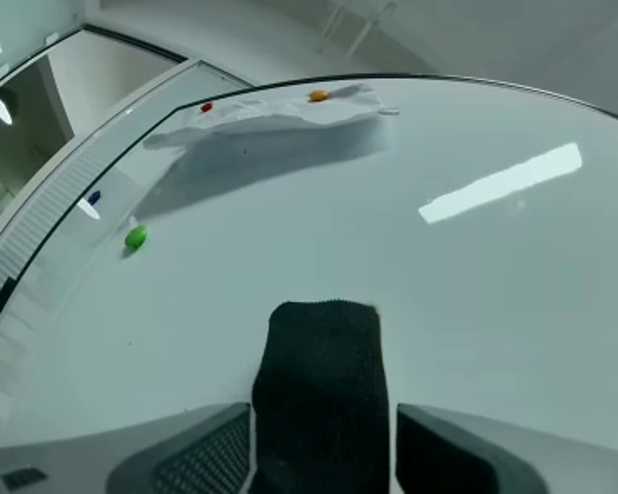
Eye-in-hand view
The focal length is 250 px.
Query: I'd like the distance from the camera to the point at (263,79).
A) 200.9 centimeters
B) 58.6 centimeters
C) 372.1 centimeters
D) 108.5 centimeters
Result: D
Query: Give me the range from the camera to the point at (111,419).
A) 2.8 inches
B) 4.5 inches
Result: B
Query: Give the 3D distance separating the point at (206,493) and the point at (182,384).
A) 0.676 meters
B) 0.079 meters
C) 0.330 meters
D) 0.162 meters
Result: B
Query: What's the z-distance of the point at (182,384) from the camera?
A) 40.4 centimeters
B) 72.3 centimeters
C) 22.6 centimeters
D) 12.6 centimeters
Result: D
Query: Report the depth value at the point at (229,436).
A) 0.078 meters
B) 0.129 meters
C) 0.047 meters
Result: A
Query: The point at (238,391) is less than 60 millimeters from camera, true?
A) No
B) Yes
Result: A
